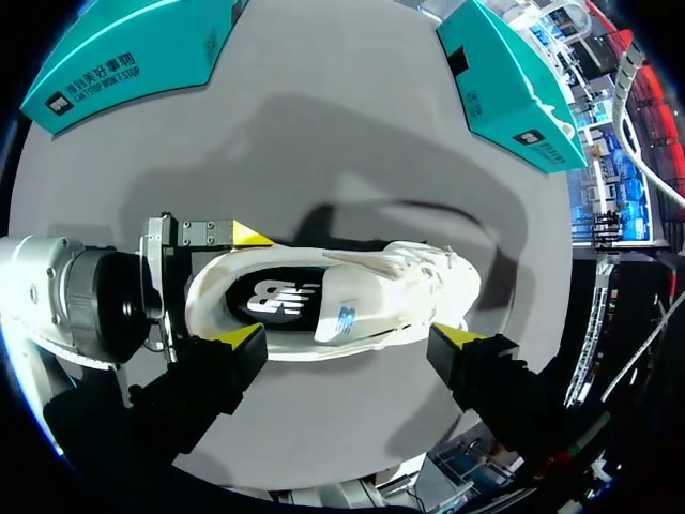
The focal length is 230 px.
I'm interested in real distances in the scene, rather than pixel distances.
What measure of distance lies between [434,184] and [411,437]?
16.12 inches

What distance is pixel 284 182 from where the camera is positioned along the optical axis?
8.63 inches

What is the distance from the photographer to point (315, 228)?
0.754 ft

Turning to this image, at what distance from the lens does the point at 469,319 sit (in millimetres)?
302

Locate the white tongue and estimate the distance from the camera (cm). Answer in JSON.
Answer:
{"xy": [345, 317], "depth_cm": 14.3}

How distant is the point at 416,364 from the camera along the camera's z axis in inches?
10.68

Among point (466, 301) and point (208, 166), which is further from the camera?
point (466, 301)

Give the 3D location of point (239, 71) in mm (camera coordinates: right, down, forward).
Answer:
(-135, -220, 196)

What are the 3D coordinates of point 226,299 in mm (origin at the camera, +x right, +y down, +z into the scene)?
(-98, 43, 162)

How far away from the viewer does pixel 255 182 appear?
210mm

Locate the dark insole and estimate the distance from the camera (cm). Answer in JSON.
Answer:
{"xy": [273, 298], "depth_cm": 17.7}

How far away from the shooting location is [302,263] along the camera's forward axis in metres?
0.14

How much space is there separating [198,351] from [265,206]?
172 millimetres

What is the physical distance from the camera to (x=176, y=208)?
0.18 metres

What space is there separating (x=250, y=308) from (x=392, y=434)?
30.2 centimetres

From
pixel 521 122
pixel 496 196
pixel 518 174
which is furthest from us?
pixel 518 174

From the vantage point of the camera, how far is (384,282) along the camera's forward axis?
0.509ft

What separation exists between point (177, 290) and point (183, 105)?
214 mm

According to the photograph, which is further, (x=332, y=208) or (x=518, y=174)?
(x=518, y=174)
